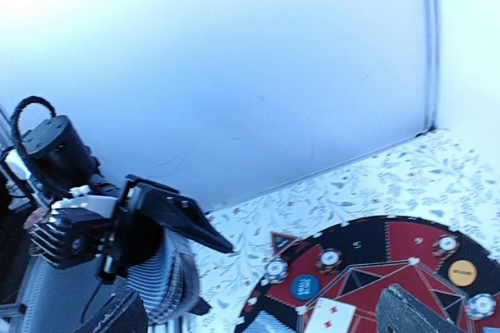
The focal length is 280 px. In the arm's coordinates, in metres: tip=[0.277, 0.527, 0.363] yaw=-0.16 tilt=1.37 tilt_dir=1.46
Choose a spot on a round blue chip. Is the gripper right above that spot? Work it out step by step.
Round blue chip: pixel (305, 285)
Going straight down, the gripper lands: below the image
Offset right in the image ~ -0.014 m
Offset up in the image ~ 0.182 m
Image right, in the arm's axes = (cos(yaw), sin(yaw)) = (cos(-0.16), sin(-0.16)) = (0.987, -0.159)
Image up, in the arm's axes = (-sin(yaw), cos(yaw)) = (0.159, 0.987)
Move = offset right * image right + offset up * image up = -0.014 * (0.987, -0.159) + 0.182 * (0.159, 0.987) = (0.015, 0.182) m
Goal = tip + move = (0.277, 0.527) + (0.015, 0.182) = (0.292, 0.709) m
Length of the move = sqrt(0.015**2 + 0.182**2) = 0.183 m
Lined up (within 0.02 m)? 0.183 >= 0.02, so no
